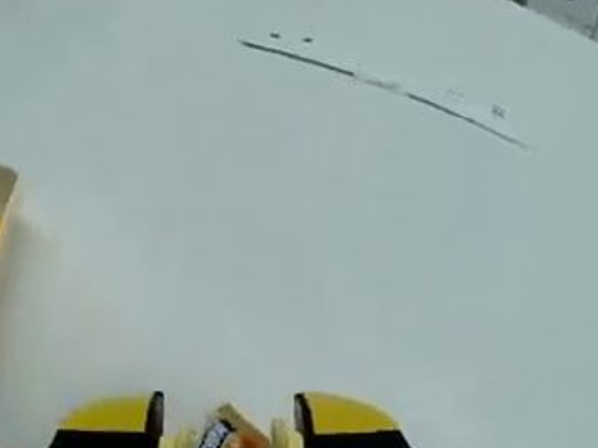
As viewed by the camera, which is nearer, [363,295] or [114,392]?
[114,392]

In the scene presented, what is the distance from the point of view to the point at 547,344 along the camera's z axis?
0.181 meters

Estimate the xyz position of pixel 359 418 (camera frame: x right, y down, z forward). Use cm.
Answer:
(1.7, 4.9, 9.2)

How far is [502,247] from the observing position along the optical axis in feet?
0.733

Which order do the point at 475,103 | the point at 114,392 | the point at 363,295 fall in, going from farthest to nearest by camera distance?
the point at 475,103 → the point at 363,295 → the point at 114,392

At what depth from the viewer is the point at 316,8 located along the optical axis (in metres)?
0.465

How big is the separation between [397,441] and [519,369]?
131 mm

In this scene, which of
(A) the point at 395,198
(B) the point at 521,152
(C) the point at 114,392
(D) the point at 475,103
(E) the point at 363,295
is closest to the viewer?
(C) the point at 114,392

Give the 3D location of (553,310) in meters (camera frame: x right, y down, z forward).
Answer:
(0.150, 0.049, 0.196)

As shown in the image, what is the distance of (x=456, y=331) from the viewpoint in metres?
0.185

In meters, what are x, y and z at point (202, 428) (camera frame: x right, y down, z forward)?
(-0.037, 0.083, 0.145)

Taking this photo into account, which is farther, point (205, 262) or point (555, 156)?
point (555, 156)

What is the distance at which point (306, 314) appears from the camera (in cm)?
18.6

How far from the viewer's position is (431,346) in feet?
0.587

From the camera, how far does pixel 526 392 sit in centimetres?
16.4

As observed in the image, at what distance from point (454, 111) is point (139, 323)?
0.294m

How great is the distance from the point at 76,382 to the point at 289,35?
379 millimetres

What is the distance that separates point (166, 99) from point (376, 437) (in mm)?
290

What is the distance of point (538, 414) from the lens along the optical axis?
156 millimetres

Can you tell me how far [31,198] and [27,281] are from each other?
69 mm

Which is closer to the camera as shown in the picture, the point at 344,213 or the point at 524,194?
the point at 344,213

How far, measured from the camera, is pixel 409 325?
7.32 inches

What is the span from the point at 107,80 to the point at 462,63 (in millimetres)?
366
